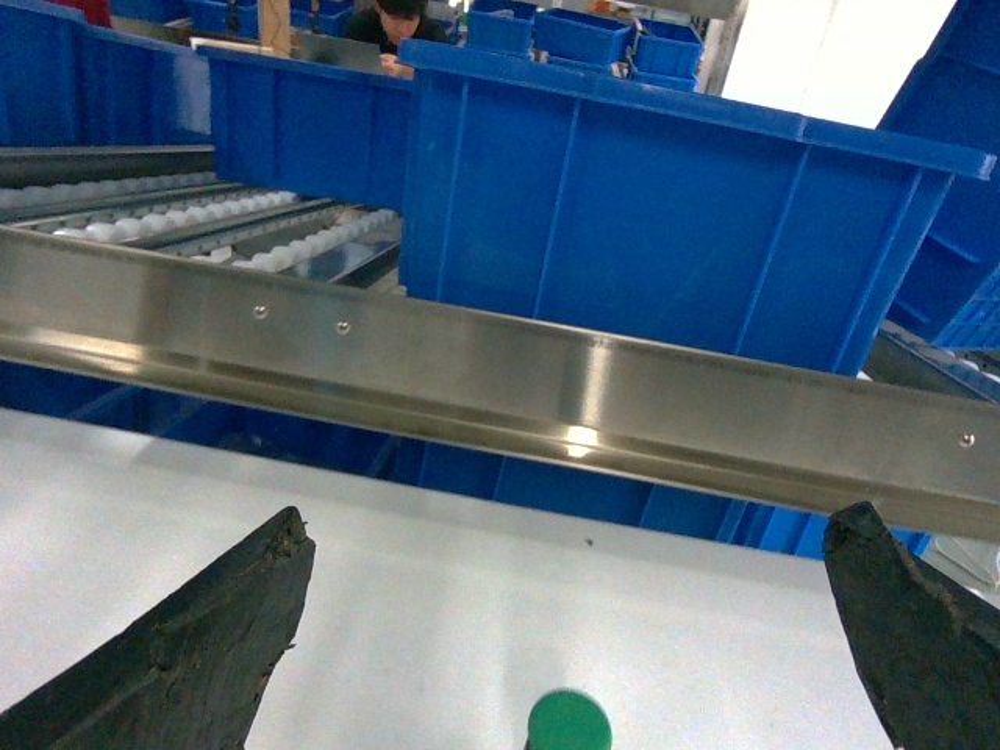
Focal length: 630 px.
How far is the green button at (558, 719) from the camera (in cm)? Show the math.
Physical size ≈ 3.6 cm
Edge pixels: (528, 719), (608, 719)
Size in the image = 608 - 528 = 80 px
Distance from the camera = focal length · physical size / size in the image = 630 · 3.6 / 80 = 28.4 cm
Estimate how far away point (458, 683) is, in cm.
37.1
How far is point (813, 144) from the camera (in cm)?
35.6
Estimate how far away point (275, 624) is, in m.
0.091
